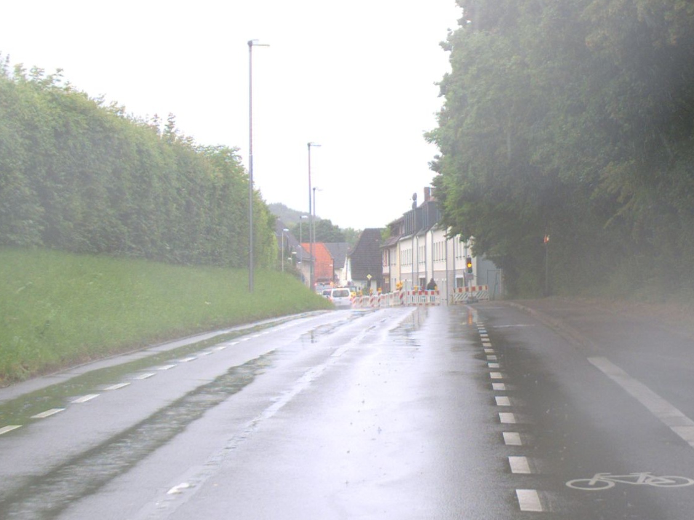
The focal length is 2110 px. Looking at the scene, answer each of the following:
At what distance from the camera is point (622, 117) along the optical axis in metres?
39.3

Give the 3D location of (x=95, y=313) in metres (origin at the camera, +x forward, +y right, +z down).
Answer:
(32.11, -3.81, 0.80)

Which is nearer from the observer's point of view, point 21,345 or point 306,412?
point 306,412

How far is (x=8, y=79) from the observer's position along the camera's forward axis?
3644 centimetres

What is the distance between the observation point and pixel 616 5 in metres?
26.3

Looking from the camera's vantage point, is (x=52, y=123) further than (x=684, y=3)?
Yes

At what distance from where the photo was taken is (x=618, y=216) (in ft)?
175

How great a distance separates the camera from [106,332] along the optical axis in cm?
2942

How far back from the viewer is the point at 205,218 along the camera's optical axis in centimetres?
6665

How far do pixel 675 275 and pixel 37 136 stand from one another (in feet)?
47.2

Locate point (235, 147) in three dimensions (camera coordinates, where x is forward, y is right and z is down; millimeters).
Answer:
(76645, -4020, -4074)

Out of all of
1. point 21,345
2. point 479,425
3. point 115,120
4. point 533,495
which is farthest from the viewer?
point 115,120

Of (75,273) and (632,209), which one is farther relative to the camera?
(632,209)

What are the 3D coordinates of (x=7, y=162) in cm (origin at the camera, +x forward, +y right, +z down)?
(3682, -588, -168)

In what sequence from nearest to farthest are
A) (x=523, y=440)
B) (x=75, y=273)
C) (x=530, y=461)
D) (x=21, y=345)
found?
1. (x=530, y=461)
2. (x=523, y=440)
3. (x=21, y=345)
4. (x=75, y=273)

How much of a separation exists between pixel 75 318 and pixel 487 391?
8.82m

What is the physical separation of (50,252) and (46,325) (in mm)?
8925

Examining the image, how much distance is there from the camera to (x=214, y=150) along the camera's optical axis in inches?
2660

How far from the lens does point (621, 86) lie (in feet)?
112

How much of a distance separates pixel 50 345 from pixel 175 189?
3359cm

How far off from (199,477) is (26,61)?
26329 mm

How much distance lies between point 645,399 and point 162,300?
2012 centimetres

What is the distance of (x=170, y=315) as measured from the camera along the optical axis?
120ft
